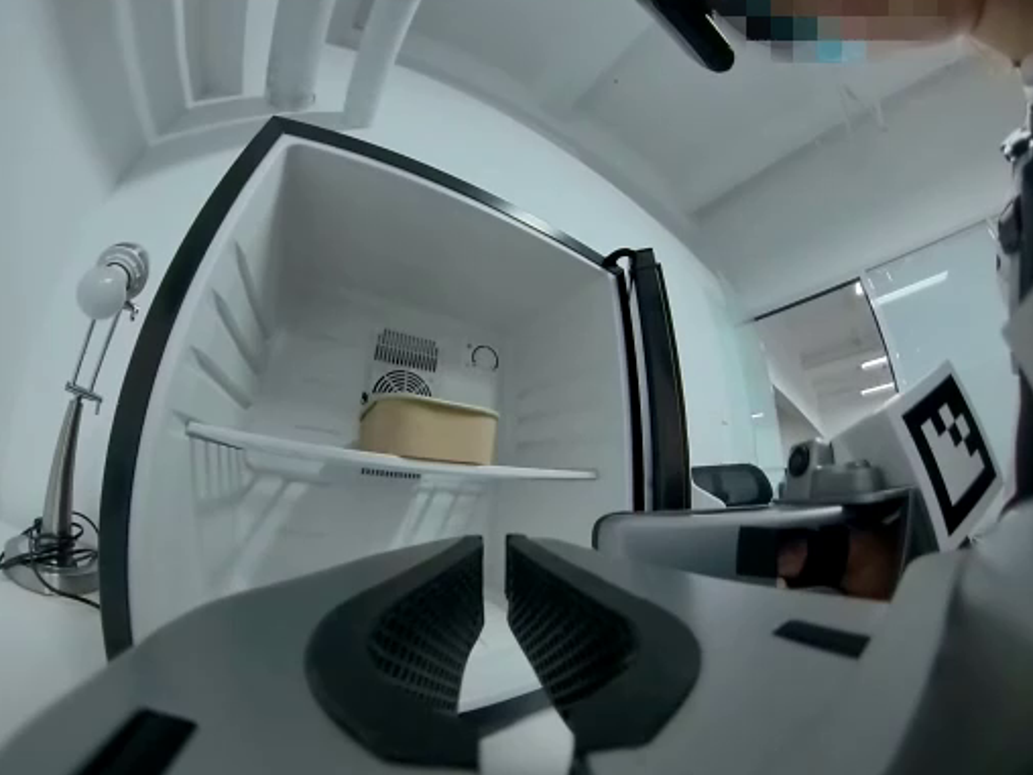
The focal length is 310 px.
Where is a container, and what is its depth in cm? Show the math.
Position in the image: (397, 424)
Edges: (424, 459), (432, 398)
Apparent size = sqrt((432 - 424)**2 + (459 - 398)**2) = 62 px
Real size ~ 4.7 cm
Distance from the camera = focal length * real size / apparent size = 310 * 4.7 / 62 = 23.5 cm
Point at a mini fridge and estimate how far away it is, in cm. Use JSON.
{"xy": [340, 271], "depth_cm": 35.4}
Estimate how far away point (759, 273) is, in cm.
184.0
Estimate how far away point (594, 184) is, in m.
1.250
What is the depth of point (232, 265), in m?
0.175
